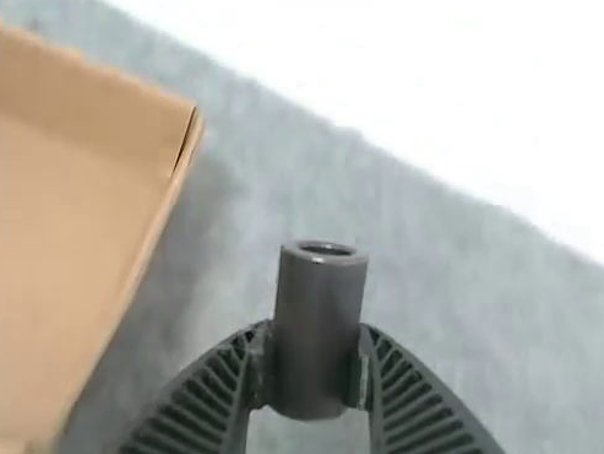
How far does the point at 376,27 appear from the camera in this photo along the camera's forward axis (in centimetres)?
29.7

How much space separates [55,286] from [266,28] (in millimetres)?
179

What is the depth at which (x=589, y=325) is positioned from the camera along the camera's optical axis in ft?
1.059

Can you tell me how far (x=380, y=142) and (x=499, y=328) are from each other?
0.134 meters

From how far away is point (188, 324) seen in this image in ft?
0.735

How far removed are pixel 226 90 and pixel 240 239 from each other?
119 mm

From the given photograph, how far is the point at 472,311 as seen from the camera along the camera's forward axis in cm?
29.1

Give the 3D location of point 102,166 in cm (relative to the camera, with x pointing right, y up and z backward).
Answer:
(-9.2, 2.8, -26.6)

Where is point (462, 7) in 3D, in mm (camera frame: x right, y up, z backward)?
(81, 111, -279)

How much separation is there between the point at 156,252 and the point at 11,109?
8.8 centimetres

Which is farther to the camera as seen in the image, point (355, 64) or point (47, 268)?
point (355, 64)

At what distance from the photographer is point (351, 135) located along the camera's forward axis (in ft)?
1.152

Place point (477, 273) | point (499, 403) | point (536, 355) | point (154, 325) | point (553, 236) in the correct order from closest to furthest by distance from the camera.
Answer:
point (154, 325), point (499, 403), point (536, 355), point (477, 273), point (553, 236)

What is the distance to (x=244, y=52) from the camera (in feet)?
1.075

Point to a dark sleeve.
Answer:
(320, 306)

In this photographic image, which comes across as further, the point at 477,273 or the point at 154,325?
the point at 477,273

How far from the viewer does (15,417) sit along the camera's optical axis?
0.181 metres

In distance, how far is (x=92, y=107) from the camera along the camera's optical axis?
250mm
